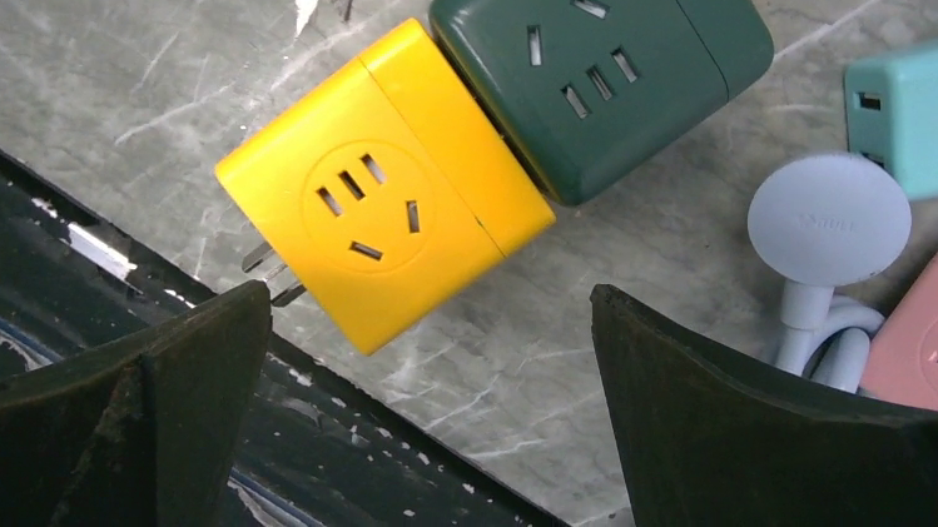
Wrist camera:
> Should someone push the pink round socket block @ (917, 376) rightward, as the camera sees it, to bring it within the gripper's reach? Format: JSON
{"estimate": "no"}
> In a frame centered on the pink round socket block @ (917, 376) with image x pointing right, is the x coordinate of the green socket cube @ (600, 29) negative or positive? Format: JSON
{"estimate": "negative"}
